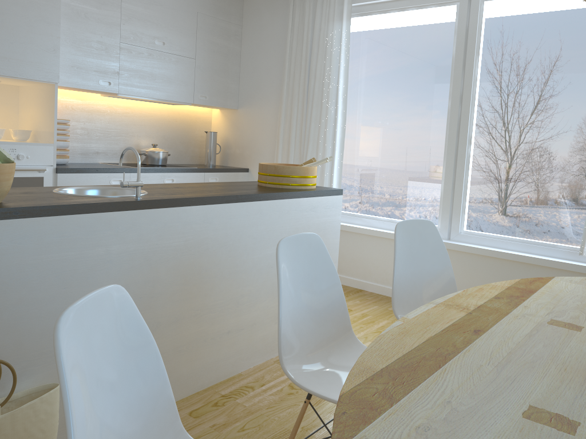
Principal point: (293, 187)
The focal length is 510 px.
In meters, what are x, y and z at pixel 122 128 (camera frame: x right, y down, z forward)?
(-1.57, -0.55, 4.67)

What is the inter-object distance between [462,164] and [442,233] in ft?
1.85

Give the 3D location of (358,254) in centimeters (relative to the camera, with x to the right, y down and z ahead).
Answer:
(57, 59, 442)

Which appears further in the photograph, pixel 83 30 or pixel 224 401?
pixel 83 30

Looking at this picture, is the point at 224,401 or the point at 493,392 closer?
the point at 493,392

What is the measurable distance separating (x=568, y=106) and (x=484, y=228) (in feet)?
3.40

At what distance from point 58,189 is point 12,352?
2.57ft

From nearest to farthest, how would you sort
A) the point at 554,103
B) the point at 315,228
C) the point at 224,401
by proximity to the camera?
1. the point at 224,401
2. the point at 315,228
3. the point at 554,103

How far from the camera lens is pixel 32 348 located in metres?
1.79

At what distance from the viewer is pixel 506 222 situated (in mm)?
3742

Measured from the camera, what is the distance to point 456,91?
12.8 ft

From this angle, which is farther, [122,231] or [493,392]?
[122,231]

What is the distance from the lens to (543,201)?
358cm

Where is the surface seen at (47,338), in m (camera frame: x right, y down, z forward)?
(-0.89, 0.55, 1.83)

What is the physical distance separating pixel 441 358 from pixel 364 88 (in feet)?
11.4

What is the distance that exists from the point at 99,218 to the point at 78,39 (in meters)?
2.46

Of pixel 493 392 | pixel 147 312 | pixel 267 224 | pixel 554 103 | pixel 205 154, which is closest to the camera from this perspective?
pixel 493 392

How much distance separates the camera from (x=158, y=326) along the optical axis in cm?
222

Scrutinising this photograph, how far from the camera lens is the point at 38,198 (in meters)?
1.94

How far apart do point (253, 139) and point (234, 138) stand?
27cm

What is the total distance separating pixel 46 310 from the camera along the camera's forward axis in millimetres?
1814

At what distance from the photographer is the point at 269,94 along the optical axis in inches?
197

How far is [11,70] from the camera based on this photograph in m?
3.32
